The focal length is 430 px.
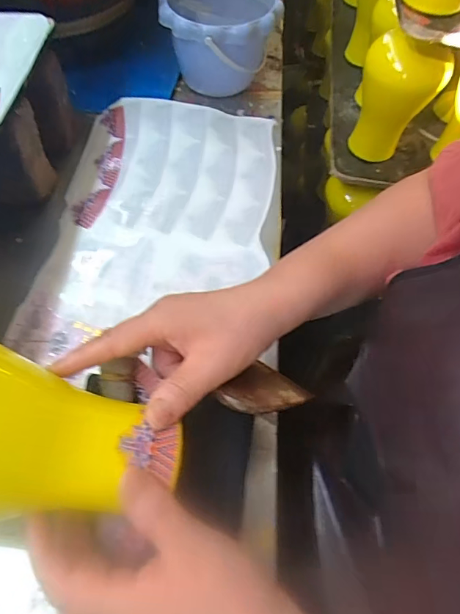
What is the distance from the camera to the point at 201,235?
0.48 meters

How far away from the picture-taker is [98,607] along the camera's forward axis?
0.767ft

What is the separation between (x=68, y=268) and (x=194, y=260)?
0.14m

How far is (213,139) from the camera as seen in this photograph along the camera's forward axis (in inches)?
22.12

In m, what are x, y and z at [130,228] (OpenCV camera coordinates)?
(-0.114, -0.090, 0.479)

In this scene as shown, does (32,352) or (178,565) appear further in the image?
(32,352)

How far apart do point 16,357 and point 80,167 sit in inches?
13.22

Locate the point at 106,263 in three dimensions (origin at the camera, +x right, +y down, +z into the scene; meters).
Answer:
(-0.135, -0.048, 0.458)

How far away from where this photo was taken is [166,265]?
46.0 centimetres

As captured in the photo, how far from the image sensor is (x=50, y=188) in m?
0.47

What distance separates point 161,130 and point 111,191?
11.9cm

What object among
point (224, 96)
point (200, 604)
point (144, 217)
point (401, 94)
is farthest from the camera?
point (224, 96)

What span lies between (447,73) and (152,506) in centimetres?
58.2

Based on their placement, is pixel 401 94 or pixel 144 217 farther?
pixel 401 94

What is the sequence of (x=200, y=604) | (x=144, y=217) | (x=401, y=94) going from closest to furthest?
(x=200, y=604)
(x=144, y=217)
(x=401, y=94)

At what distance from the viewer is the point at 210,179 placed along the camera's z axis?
53.0 centimetres

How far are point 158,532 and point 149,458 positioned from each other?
0.124 ft

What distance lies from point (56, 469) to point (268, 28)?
0.54m

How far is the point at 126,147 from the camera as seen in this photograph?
1.795 ft

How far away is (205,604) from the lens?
0.774 feet

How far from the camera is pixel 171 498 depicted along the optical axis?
0.846 feet

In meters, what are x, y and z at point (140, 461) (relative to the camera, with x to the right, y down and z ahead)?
(-0.053, 0.088, 0.260)

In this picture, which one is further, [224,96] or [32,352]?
[224,96]
